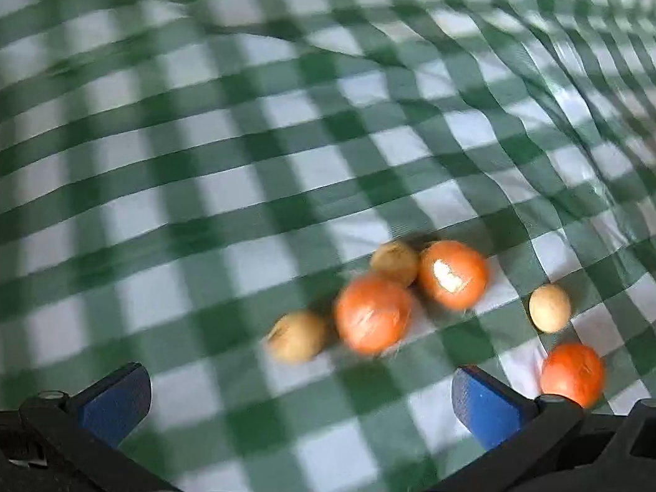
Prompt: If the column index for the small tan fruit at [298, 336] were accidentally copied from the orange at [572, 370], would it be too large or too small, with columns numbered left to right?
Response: too large

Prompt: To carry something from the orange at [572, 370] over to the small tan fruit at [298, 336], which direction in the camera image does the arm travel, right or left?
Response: left

